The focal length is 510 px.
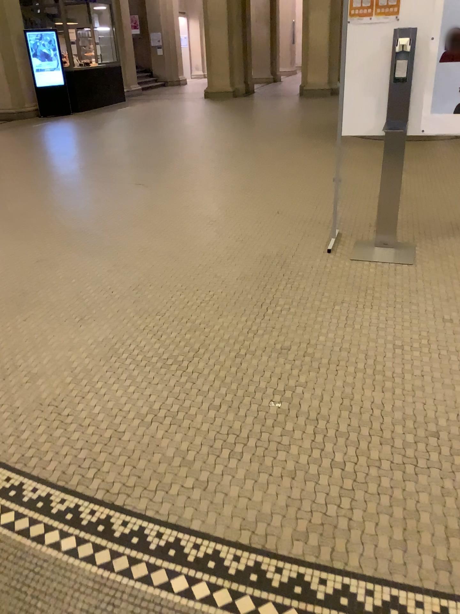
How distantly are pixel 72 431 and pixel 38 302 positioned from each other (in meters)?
1.27

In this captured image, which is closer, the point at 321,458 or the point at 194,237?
the point at 321,458

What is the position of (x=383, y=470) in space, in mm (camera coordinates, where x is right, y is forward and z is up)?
(522, 1716, -574)

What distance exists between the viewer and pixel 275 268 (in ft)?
10.9

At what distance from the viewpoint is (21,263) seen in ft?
11.8

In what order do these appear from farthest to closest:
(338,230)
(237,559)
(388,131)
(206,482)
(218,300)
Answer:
(338,230)
(388,131)
(218,300)
(206,482)
(237,559)

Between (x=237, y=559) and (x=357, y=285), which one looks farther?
(x=357, y=285)

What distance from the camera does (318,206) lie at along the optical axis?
4.39m

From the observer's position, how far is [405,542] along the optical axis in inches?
57.8

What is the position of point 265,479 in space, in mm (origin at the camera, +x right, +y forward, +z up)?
(124, 1705, -602)

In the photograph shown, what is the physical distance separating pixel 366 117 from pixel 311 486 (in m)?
2.40

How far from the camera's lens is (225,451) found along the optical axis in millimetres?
1835

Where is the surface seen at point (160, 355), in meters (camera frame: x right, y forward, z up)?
(-0.33, 2.44, -0.26)

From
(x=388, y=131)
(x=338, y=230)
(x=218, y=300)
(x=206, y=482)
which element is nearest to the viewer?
(x=206, y=482)

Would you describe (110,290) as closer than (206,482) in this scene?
No

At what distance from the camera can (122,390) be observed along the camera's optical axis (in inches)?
86.4

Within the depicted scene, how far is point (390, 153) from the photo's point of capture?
3250 millimetres

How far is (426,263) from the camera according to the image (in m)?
3.25

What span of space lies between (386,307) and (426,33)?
1.68 metres

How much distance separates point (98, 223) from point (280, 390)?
9.02 feet

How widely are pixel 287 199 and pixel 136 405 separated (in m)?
2.97

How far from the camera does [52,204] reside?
488 centimetres

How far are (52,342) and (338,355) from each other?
1422 mm
